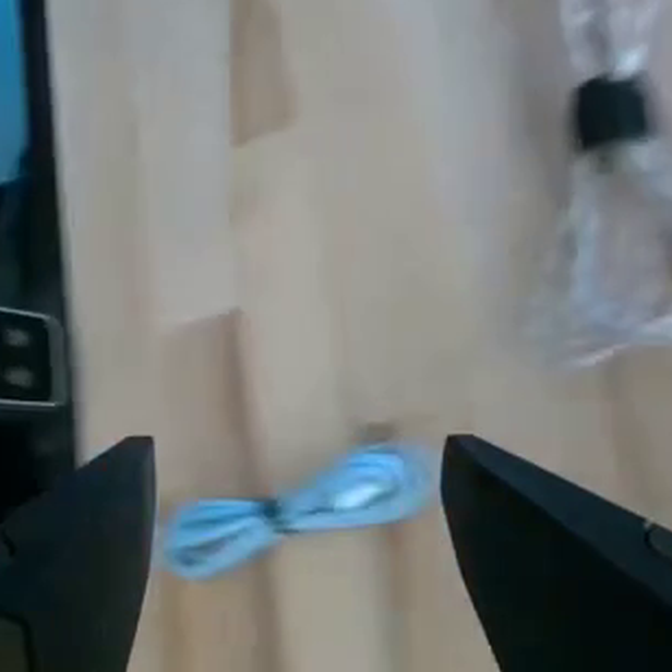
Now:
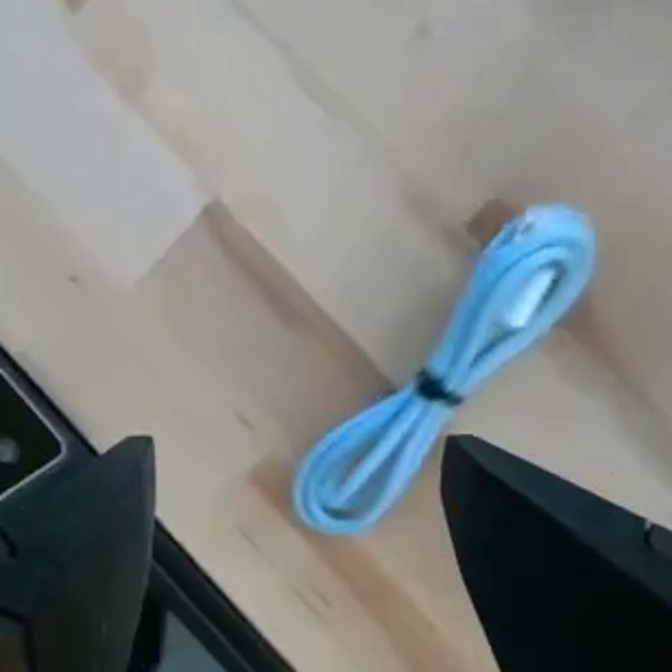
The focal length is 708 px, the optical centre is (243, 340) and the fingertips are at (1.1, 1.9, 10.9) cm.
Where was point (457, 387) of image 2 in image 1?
[289, 521]
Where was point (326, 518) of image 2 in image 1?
[176, 560]
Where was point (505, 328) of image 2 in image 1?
[335, 503]
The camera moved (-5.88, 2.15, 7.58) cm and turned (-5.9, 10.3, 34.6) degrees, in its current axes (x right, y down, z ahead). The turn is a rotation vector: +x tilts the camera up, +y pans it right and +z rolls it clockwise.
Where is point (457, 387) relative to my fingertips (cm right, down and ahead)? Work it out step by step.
Match in image 1: (289, 521)
Lens distortion: small
Corrected for the turn = (289, 521) rotated by (5.9, -10.3, -34.6) degrees = (241, 429)
Parallax in x = 241 − 457 = -216 px
Pixels from centre = 241 − 243 = -2 px
Depth = (focal length × move right − pixels from centre × move ahead) / parallax = (708 × (-5.88) − (-2) × 7.58) / (-216) = (-4163.04 − (-15.16)) / (-216) = -4147.88 / (-216) = 19.2 cm
Right of the camera = (x − centre x) × depth / focal length = (457 − 243) × 19.2 / 708 = 5.8 cm
Down from the camera = (y − centre y) × depth / focal length = (387 − 340) × 19.2 / 708 = 1.3 cm
Offset = (right, down, depth) − fingertips = (5.8, 1.3, 19.2) − (1.1, 1.9, 10.9) = (4.7, -0.6, 8.3) cm
Between the fingers? no
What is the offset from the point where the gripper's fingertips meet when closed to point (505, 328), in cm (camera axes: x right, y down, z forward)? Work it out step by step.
Match in image 1: (335, 503)
Lens distortion: small
Corrected for the turn = (335, 503) rotated by (5.9, -10.3, -34.6) degrees = (267, 388)
Parallax in x = 267 − 505 = -238 px
Pixels from centre = 267 − 243 = 24 px
Depth = (focal length × move right − pixels from centre × move ahead) / parallax = (708 × (-5.88) − 24 × 7.58) / (-238) = (-4163.04 − 181.92) / (-238) = -4344.96 / (-238) = 18.3 cm
Right of the camera = (x − centre x) × depth / focal length = (505 − 243) × 18.3 / 708 = 6.8 cm
Down from the camera = (y − centre y) × depth / focal length = (328 − 340) × 18.3 / 708 = -0.3 cm
Offset = (right, down, depth) − fingertips = (6.8, -0.3, 18.3) − (1.1, 1.9, 10.9) = (5.7, -2.2, 7.4) cm
Between the fingers? no
